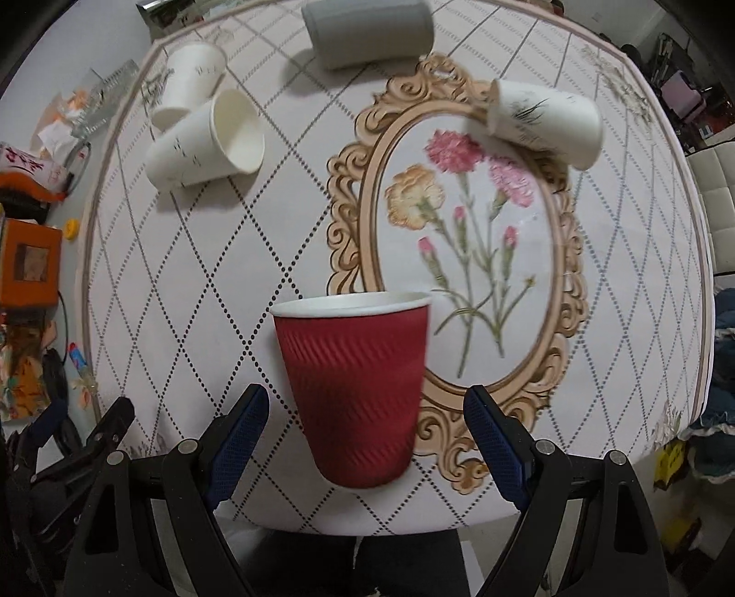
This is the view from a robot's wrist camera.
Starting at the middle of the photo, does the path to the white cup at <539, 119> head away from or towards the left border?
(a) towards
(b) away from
b
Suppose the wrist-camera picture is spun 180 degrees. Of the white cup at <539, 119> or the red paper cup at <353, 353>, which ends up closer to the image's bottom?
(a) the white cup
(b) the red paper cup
a
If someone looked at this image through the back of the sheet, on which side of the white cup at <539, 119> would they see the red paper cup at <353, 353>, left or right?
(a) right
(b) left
a
